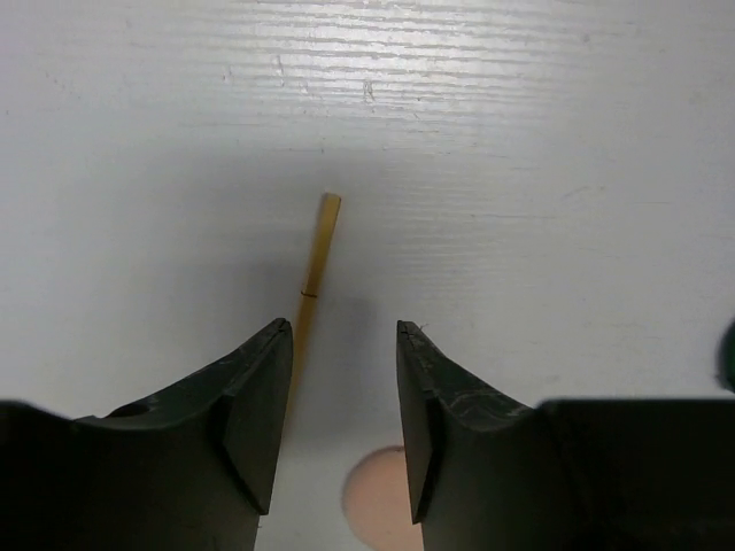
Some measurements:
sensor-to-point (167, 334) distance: 18.7 cm.
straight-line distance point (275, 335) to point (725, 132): 18.5 cm.
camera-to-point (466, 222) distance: 17.8 cm.
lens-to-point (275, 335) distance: 12.4 cm.
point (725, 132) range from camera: 17.1 cm.
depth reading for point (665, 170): 17.5 cm.
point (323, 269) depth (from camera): 18.1 cm.
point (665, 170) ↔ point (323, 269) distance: 14.0 cm.
